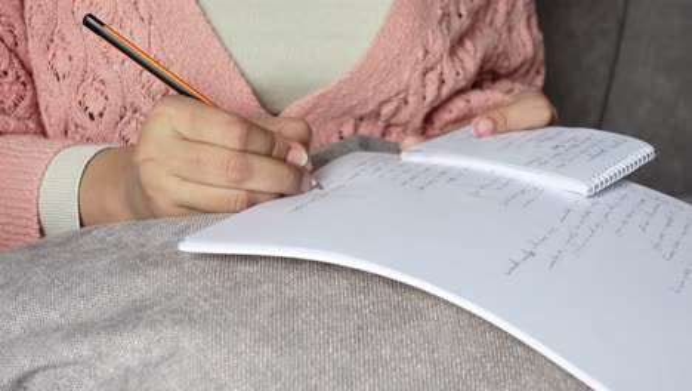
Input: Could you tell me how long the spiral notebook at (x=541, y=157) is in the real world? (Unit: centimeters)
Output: 13.5 centimeters
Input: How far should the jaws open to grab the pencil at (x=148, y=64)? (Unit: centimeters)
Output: 0.6 centimeters
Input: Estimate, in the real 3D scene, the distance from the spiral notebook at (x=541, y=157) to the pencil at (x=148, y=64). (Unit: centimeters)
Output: 22.1 centimeters
